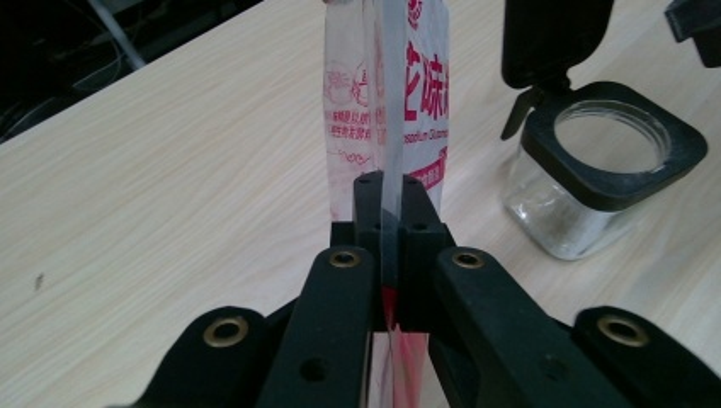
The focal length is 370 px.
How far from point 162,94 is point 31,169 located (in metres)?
0.149

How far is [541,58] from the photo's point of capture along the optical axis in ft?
0.707

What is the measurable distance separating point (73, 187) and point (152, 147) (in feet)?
0.261

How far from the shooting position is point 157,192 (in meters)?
0.333

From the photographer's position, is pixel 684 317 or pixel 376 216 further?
pixel 684 317

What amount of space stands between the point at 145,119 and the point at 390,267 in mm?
405

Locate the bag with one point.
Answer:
(386, 109)

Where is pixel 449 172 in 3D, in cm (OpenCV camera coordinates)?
(7.4, -2.6, 30.5)

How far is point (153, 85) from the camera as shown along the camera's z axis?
1.404 ft

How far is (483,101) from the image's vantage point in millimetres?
346

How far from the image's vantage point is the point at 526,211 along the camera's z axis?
0.836 ft

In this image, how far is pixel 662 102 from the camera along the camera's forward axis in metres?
0.317

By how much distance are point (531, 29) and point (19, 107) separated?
1753 mm

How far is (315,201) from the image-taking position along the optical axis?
30.5 centimetres

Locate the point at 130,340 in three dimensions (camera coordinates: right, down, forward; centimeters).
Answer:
(-16.3, 9.7, 25.9)

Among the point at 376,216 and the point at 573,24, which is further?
the point at 573,24

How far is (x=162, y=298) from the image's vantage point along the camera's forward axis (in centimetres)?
27.4

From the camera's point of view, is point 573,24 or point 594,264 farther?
point 594,264
